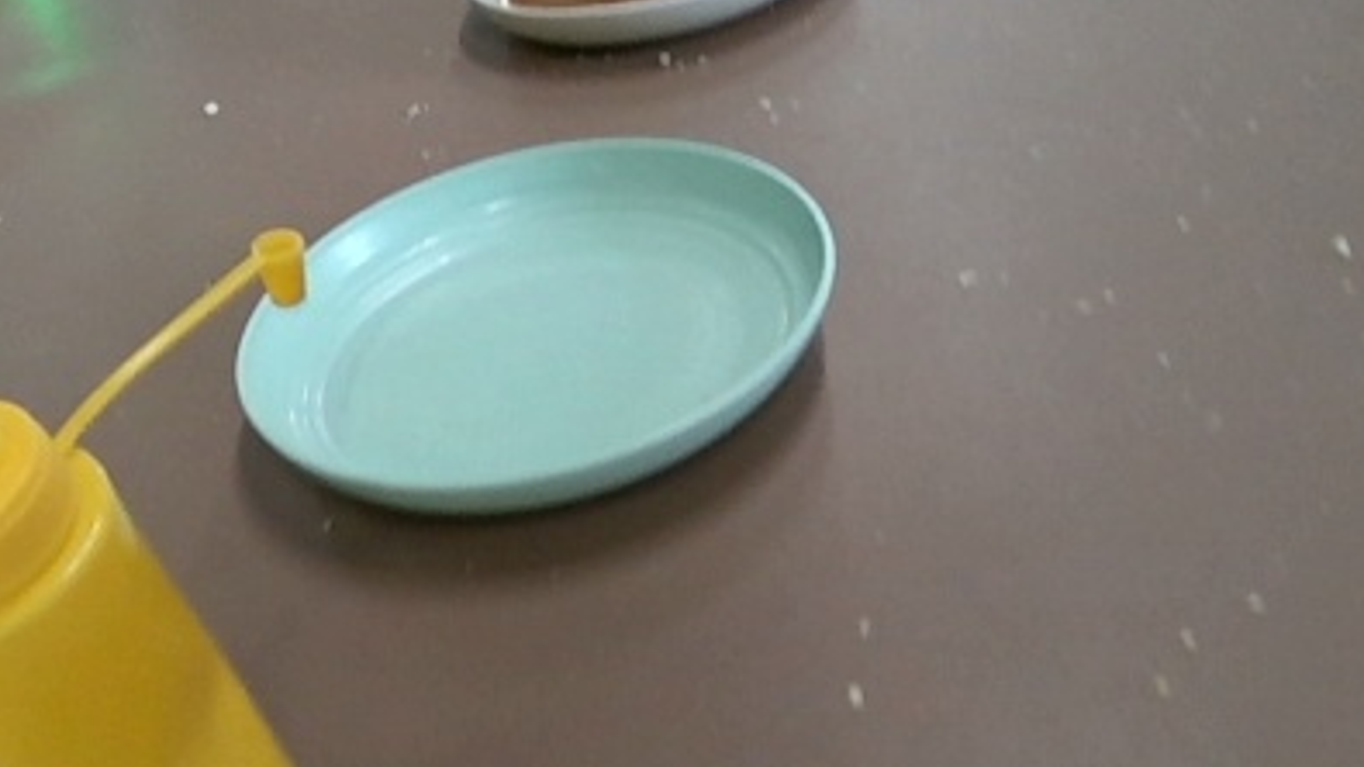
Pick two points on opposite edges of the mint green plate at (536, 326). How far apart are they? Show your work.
Actual size ≈ 19.3 cm
Opposite edges: (242, 401), (835, 253)
Size in pixels = sqrt((835 - 242)^2 + (401 - 253)^2) = 611 px
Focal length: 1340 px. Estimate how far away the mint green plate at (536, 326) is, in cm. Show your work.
Distance from the camera = focal length * actual size / size in pixels = 1340 * 19.3 / 611 = 42.3 cm
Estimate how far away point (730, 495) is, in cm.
38.3
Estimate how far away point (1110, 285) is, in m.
0.415
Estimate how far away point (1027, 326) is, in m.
0.409
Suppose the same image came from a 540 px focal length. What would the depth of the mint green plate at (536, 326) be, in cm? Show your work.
Distance from the camera = focal length * actual size / size in pixels = 540 * 19.3 / 611 = 17.1 cm
